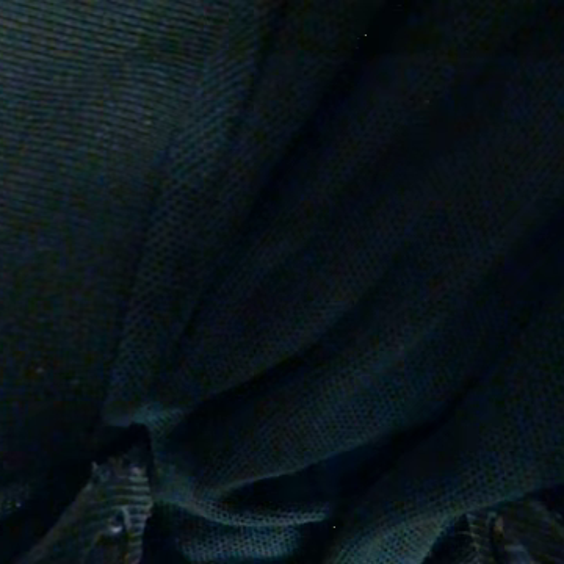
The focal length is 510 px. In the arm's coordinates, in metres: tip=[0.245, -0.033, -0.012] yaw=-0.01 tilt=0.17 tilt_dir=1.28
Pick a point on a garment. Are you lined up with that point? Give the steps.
Garment: pixel (368, 245)
Where the gripper would land: (302, 463)
Error right in the picture: about 0.011 m
Error up in the picture: about 0.043 m
Picture right, in the arm's axes = (cos(yaw), sin(yaw)) = (cos(-0.01), sin(-0.01)) = (1.000, -0.010)
Picture up, in the arm's axes = (-sin(yaw), cos(yaw)) = (0.010, 1.000)
Move = error right * picture right + error up * picture up = 0.011 * (1.000, -0.010) + 0.043 * (0.010, 1.000) = (0.011, 0.043) m
Target = tip + move = (0.245, -0.033) + (0.011, 0.043) = (0.256, 0.010) m
Length of the move = sqrt(0.011^2 + 0.043^2) = 0.044 m
Lined up (within 0.02 m)? 0.044 >= 0.02, so no
